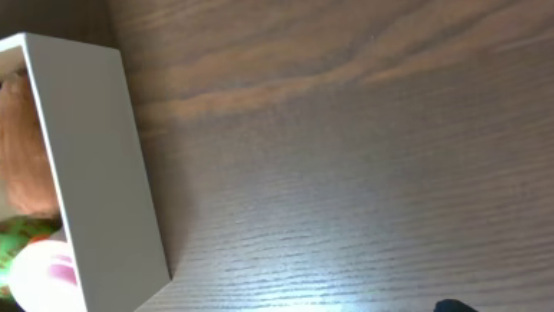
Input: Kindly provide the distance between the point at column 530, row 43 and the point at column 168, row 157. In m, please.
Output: Close to 0.242 m.
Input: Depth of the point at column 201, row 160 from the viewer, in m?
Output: Looks like 0.342 m.
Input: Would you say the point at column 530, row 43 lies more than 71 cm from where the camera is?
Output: no
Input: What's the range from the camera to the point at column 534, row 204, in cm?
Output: I'd estimate 29.7 cm.
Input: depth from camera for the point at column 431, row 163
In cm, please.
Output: Looks like 30.7 cm.
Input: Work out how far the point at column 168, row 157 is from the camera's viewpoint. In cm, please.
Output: Depth: 34.8 cm.
